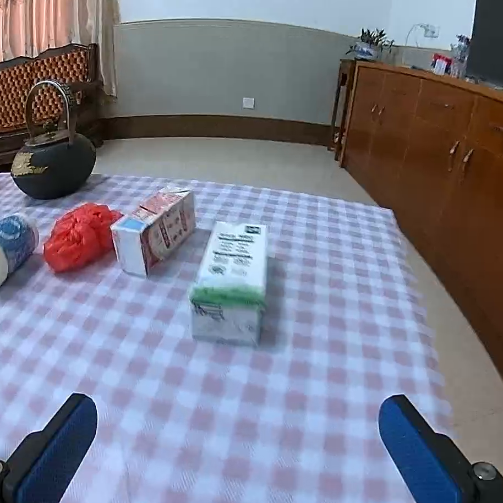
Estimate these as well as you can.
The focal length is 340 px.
(1) Is the green-and-white box at pixel (228, 293) skinnier than 38 millimeters?
Solution: no
(2) Could you check if the carton at pixel (146, 236) is to the left or right of the green-and-white box at pixel (228, 293) in this image?
Solution: left
